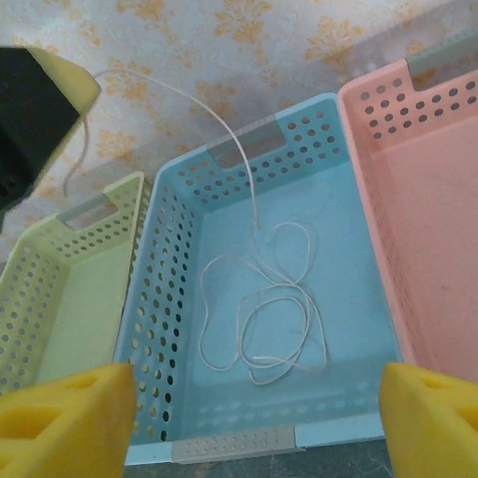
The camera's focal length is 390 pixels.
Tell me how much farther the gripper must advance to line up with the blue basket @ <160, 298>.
Approximately 23.2 cm.
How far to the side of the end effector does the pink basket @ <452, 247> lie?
I'd say 15.4 cm to the right.
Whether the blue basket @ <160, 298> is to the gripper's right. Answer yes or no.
no
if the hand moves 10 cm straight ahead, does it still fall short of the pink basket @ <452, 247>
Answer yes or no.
yes
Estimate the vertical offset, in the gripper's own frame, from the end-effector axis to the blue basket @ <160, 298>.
Move 14.0 cm down.
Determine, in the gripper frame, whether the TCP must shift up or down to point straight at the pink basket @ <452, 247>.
It's down in the gripper's frame.
